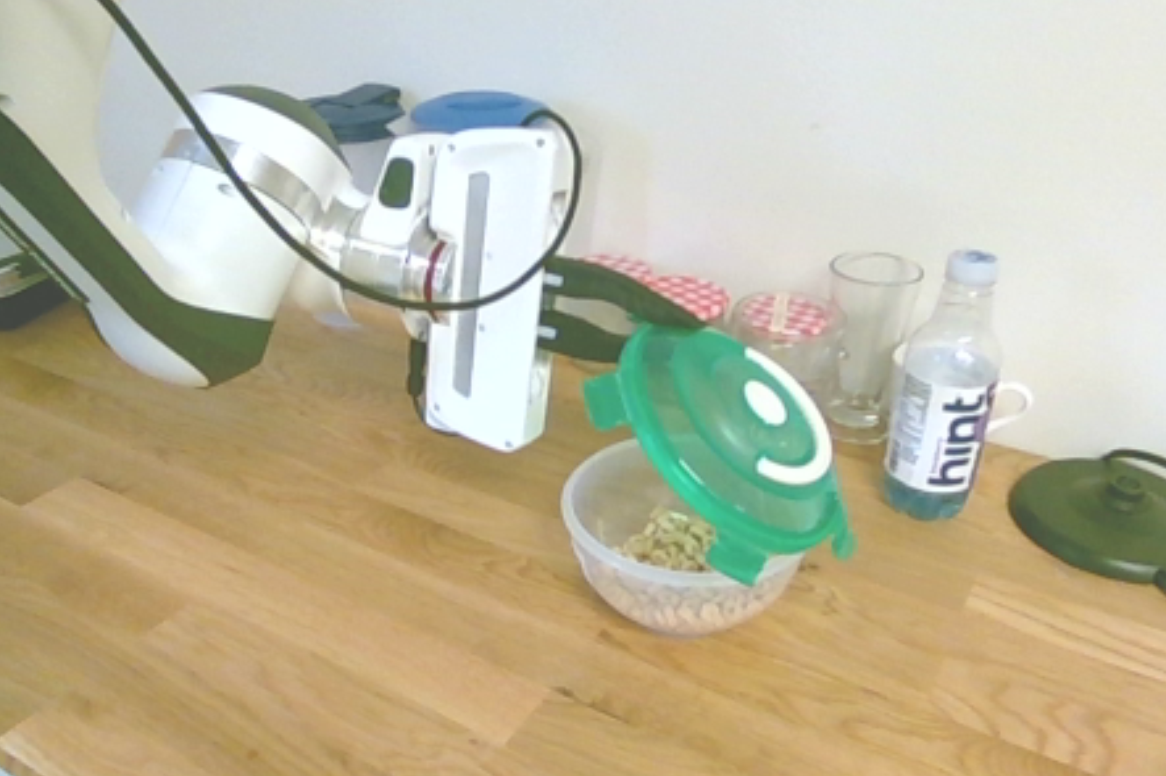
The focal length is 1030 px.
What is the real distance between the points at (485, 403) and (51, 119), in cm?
30.5
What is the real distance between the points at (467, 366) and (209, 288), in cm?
16.8
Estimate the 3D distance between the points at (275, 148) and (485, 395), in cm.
19.4
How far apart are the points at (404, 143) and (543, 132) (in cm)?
8.5
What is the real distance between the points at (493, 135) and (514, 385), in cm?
15.2
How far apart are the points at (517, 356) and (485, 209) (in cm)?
9.1
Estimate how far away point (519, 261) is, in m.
0.621
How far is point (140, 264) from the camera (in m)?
0.515
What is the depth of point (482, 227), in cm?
62.6
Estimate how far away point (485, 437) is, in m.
0.669
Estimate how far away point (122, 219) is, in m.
0.494
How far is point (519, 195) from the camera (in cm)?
60.9
